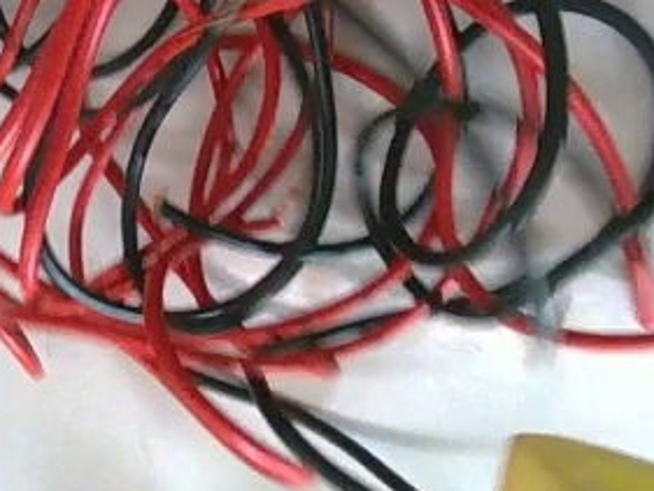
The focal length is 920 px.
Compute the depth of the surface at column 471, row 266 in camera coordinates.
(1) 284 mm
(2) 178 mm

(2)

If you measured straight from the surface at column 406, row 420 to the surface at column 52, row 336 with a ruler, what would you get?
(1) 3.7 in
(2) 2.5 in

(1)

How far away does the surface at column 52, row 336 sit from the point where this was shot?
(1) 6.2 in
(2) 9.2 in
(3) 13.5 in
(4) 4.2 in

(2)

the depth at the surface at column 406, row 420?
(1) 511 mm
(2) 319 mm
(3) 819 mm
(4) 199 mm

(4)

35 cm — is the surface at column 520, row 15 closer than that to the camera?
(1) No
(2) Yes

(2)

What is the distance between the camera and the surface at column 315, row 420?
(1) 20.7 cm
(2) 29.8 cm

(1)

